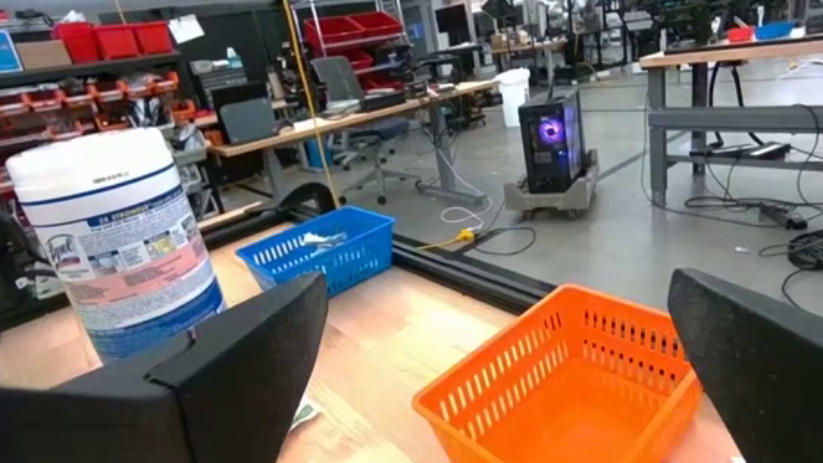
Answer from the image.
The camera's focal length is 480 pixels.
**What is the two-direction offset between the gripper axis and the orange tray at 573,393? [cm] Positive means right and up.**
[7.2, -17.7]

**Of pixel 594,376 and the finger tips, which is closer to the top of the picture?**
the finger tips

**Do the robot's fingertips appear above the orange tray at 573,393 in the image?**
yes

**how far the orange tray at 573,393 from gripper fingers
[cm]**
25.1

